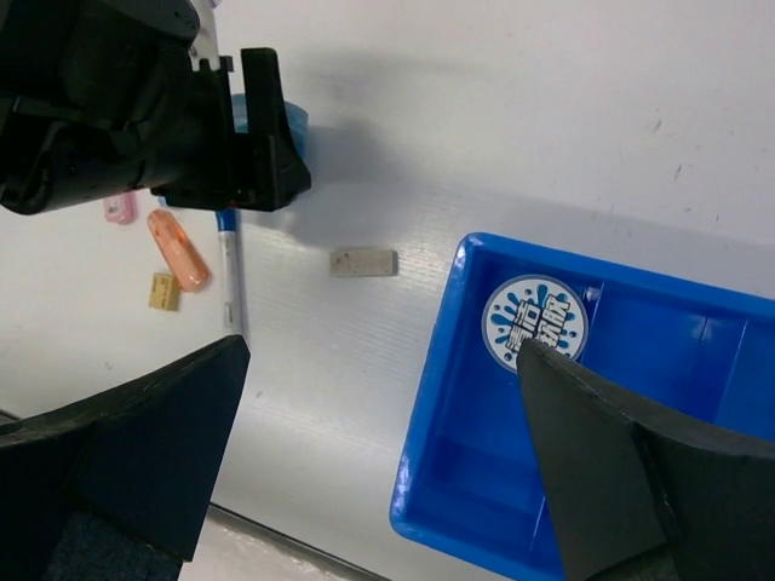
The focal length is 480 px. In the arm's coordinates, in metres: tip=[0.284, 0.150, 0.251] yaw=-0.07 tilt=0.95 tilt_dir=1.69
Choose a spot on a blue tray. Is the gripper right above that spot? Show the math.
Blue tray: at (687, 344)
Spot straight below the gripper: (452, 331)
Offset right in the picture ≈ 0.154 m
Offset up in the picture ≈ -0.009 m
Picture right, in the arm's axes = (cos(yaw), sin(yaw)) = (cos(-0.07), sin(-0.07)) = (0.998, -0.070)
Picture up, in the arm's axes = (-sin(yaw), cos(yaw)) = (0.070, 0.998)
Move = offset right · picture right + offset up · picture up = 0.154 · (0.998, -0.070) + (-0.009) · (0.070, 0.998) = (0.153, -0.020) m
New position = tip + move = (0.284, 0.150) + (0.153, -0.020) = (0.437, 0.130) m
Length of the move = √(0.153² + (-0.020)²) = 0.154 m
Lined up (within 0.02 m)? 0.154 ≥ 0.02, so no
